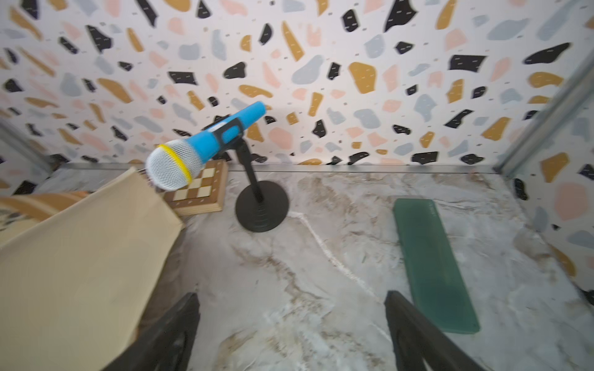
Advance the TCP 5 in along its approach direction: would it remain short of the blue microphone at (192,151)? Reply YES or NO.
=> YES
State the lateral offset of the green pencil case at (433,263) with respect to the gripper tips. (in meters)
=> right by 0.213
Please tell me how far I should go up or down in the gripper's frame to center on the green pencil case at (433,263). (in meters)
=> down by 0.154
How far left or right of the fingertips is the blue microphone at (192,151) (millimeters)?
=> left by 118
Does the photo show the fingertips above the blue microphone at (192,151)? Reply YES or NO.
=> NO
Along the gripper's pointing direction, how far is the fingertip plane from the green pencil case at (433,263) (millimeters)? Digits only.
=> 172
